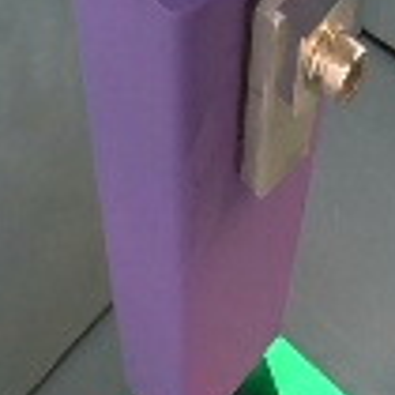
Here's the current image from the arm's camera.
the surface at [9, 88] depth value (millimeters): 433
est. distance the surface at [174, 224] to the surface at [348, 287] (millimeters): 359
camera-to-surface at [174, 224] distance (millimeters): 156
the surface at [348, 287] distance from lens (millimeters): 487
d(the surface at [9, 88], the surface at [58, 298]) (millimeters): 123
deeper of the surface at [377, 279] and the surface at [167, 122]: surface at [377, 279]
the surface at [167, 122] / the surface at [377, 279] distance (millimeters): 393
